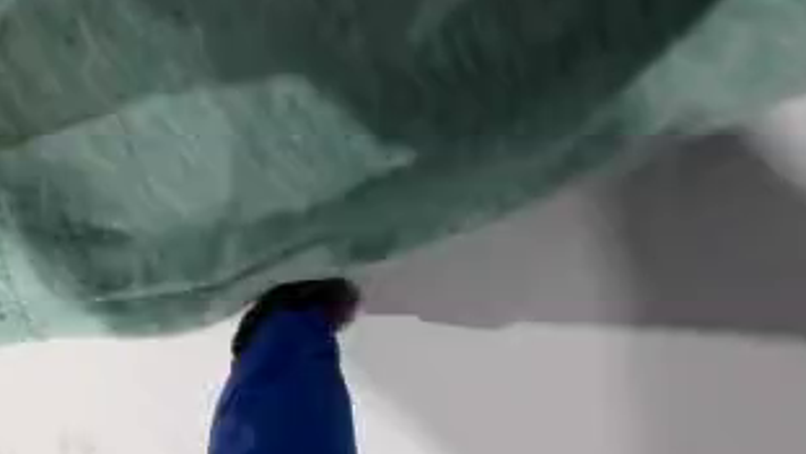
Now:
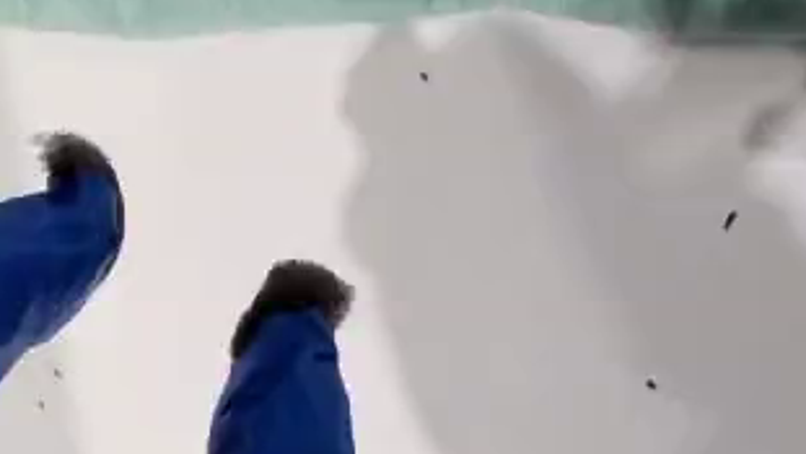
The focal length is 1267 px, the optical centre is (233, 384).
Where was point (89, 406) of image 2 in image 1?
out of view
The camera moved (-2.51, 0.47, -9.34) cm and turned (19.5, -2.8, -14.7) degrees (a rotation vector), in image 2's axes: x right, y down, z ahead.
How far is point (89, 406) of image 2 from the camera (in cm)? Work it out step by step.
In image 1: out of view, so can't triangulate
Depth by eye ≈ 27.8 cm
